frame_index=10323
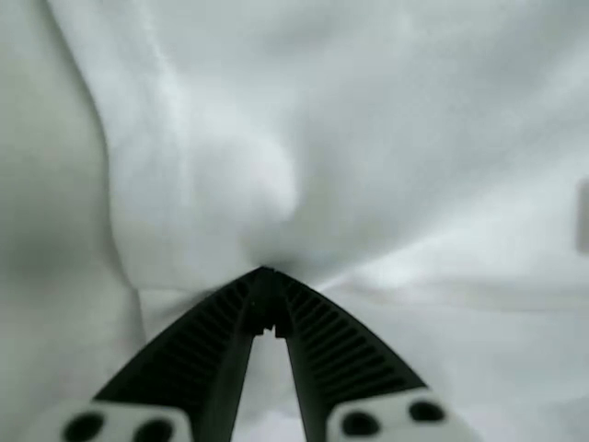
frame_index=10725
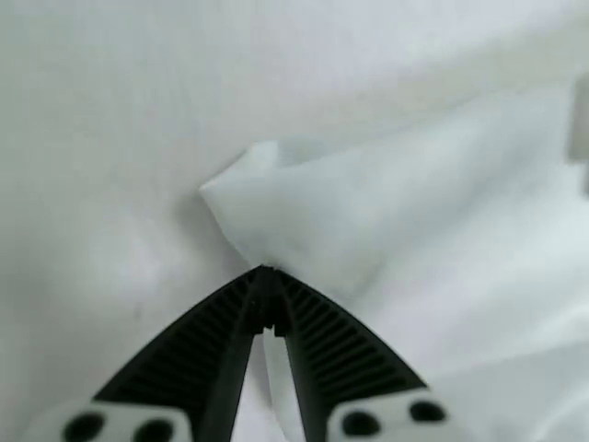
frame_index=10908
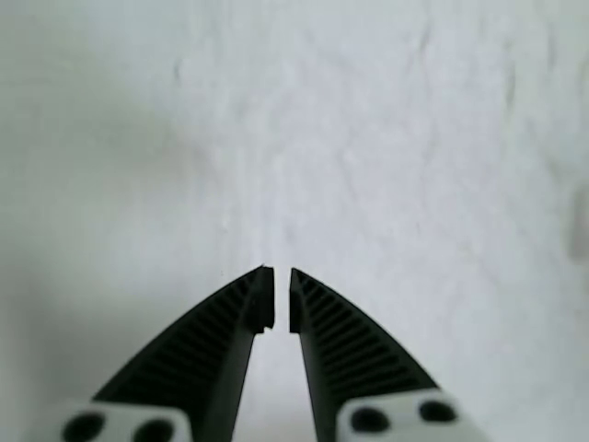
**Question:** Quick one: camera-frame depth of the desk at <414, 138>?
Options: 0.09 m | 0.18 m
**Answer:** 0.18 m

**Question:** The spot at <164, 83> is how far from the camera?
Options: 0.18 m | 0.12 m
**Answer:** 0.18 m

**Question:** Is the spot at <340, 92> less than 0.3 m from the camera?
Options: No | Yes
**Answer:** Yes

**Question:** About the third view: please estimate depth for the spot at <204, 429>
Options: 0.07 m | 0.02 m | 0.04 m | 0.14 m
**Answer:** 0.07 m

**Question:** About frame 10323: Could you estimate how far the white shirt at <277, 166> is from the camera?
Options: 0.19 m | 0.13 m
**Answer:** 0.13 m

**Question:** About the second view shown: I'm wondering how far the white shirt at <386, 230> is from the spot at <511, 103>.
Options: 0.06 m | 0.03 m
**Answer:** 0.06 m

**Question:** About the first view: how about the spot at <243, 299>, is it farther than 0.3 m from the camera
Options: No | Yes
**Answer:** No

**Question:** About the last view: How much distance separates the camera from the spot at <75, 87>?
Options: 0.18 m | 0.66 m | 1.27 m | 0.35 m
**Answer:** 0.18 m

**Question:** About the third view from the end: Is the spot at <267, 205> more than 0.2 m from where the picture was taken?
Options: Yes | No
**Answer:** No

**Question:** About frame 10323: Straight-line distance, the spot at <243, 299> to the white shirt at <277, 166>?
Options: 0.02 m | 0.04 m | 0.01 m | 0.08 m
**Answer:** 0.04 m

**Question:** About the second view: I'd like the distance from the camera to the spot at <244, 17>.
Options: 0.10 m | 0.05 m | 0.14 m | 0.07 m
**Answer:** 0.14 m

